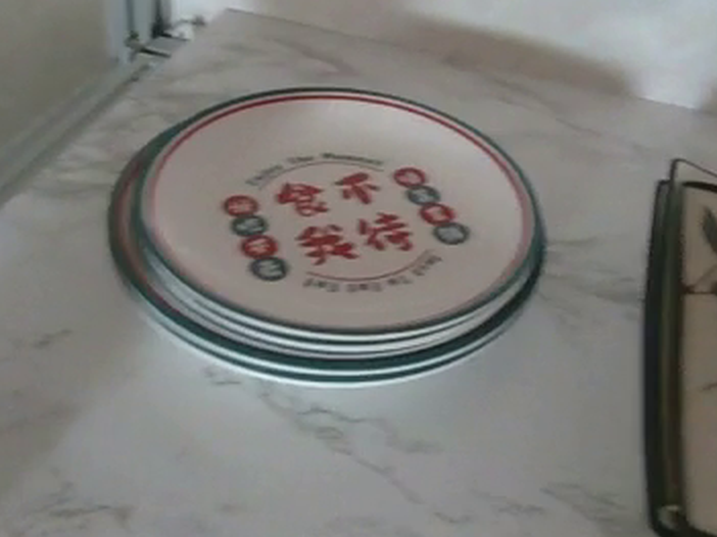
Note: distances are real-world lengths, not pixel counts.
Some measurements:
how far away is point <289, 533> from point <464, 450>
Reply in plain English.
Estimated: 7.6 centimeters.
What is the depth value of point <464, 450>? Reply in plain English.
The camera is 31.3 centimeters from point <464, 450>.
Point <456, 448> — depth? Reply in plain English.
Looks like 31.3 centimeters.
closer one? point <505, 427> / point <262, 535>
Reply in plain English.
Point <262, 535> is closest.
